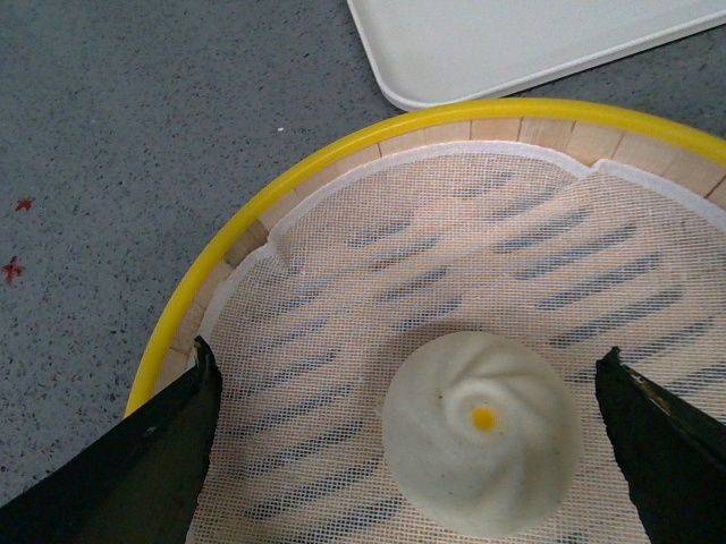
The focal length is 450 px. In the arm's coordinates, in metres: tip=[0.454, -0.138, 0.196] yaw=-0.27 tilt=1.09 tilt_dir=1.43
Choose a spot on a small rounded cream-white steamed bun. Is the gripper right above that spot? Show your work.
Small rounded cream-white steamed bun: pixel (482, 433)
Where the gripper would land: (416, 408)
Gap right in the image ≈ 0.017 m
Gap up in the image ≈ -0.008 m
Image right, in the arm's axes = (cos(yaw), sin(yaw)) = (cos(-0.27), sin(-0.27)) = (0.964, -0.267)
Image up, in the arm's axes = (-sin(yaw), cos(yaw)) = (0.267, 0.964)
Move = gap right · image right + gap up · image up = 0.017 · (0.964, -0.267) + (-0.008) · (0.267, 0.964) = (0.014, -0.012) m
Target = tip + move = (0.454, -0.138) + (0.014, -0.012) = (0.468, -0.150) m
Length of the move = √(0.014² + (-0.012)²) = 0.018 m
Lined up (within 0.02 m)? 0.018 < 0.02, so yes
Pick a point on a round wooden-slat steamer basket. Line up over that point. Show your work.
Round wooden-slat steamer basket: pixel (591, 133)
Where the gripper would land: (416, 408)
Gap right in the image ≈ 0.065 m
Gap up in the image ≈ 0.091 m
Image right, in the arm's axes = (cos(yaw), sin(yaw)) = (cos(-0.27), sin(-0.27)) = (0.964, -0.267)
Image up, in the arm's axes = (-sin(yaw), cos(yaw)) = (0.267, 0.964)
Move = gap right · image right + gap up · image up = 0.065 · (0.964, -0.267) + 0.091 · (0.267, 0.964) = (0.087, 0.070) m
Target = tip + move = (0.454, -0.138) + (0.087, 0.070) = (0.541, -0.068) m
Length of the move = √(0.087² + 0.070²) = 0.112 m
Lined up already (within 0.02 m)? 0.112 ≥ 0.02, so no
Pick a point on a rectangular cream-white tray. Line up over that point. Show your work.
Rectangular cream-white tray: pixel (437, 51)
Where the gripper would land: (416, 408)
Gap right in the image ≈ 0.019 m
Gap up in the image ≈ 0.211 m
Image right, in the arm's axes = (cos(yaw), sin(yaw)) = (cos(-0.27), sin(-0.27)) = (0.964, -0.267)
Image up, in the arm's axes = (-sin(yaw), cos(yaw)) = (0.267, 0.964)
Move = gap right · image right + gap up · image up = 0.019 · (0.964, -0.267) + 0.211 · (0.267, 0.964) = (0.075, 0.198) m
Target = tip + move = (0.454, -0.138) + (0.075, 0.198) = (0.529, 0.060) m
Length of the move = √(0.075² + 0.198²) = 0.212 m
Lined up already (within 0.02 m)? 0.212 ≥ 0.02, so no
